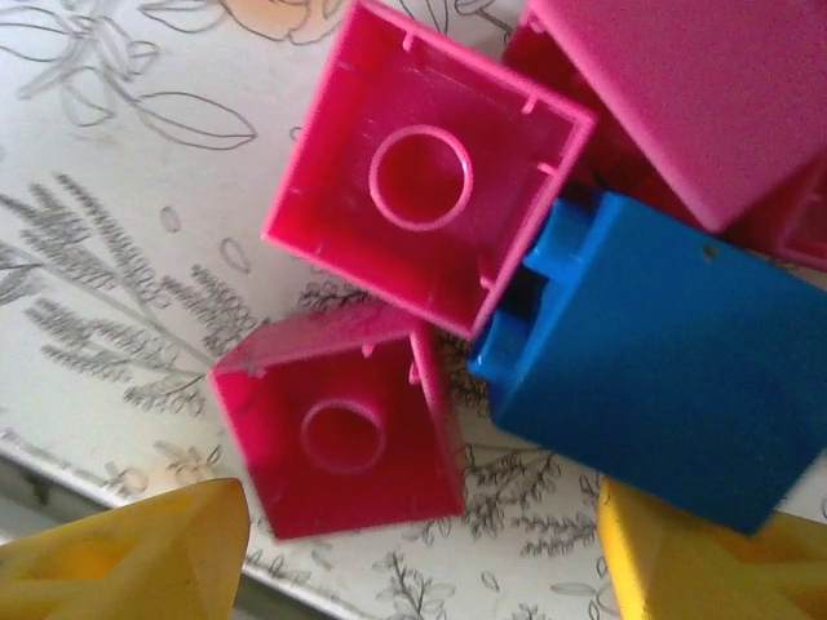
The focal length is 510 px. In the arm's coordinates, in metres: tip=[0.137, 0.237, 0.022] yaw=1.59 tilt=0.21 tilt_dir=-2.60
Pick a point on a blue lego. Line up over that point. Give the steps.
Blue lego: at (659, 349)
Spot straight below the gripper: (427, 475)
Gap right in the picture ~ 0.030 m
Gap up in the picture ~ 0.038 m
Picture right, in the arm's axes = (cos(yaw), sin(yaw)) = (cos(1.59), sin(1.59)) = (-0.019, 1.000)
Picture up, in the arm's axes = (-sin(yaw), cos(yaw)) = (-1.000, -0.019)
Move = gap right * picture right + gap up * picture up = 0.030 * (-0.019, 1.000) + 0.038 * (-1.000, -0.019) = (-0.039, 0.029) m
New position = tip + move = (0.137, 0.237) + (-0.039, 0.029) = (0.098, 0.266) m
Distance to move = sqrt((-0.039)**2 + 0.029**2) = 0.049 m
Lined up already (within 0.02 m)? 0.049 >= 0.02, so no
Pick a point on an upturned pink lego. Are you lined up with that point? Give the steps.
Upturned pink lego: at (343, 433)
Spot straight below the gripper: (427, 475)
Gap right in the picture ~ -0.012 m
Gap up in the picture ~ 0.019 m
Picture right, in the arm's axes = (cos(yaw), sin(yaw)) = (cos(1.59), sin(1.59)) = (-0.019, 1.000)
Picture up, in the arm's axes = (-sin(yaw), cos(yaw)) = (-1.000, -0.019)
Move = gap right * picture right + gap up * picture up = -0.012 * (-0.019, 1.000) + 0.019 * (-1.000, -0.019) = (-0.019, -0.012) m
New position = tip + move = (0.137, 0.237) + (-0.019, -0.012) = (0.118, 0.225) m
Distance to move = sqrt((-0.019)**2 + (-0.012)**2) = 0.022 m
Lined up (within 0.02 m)? 0.022 >= 0.02, so no
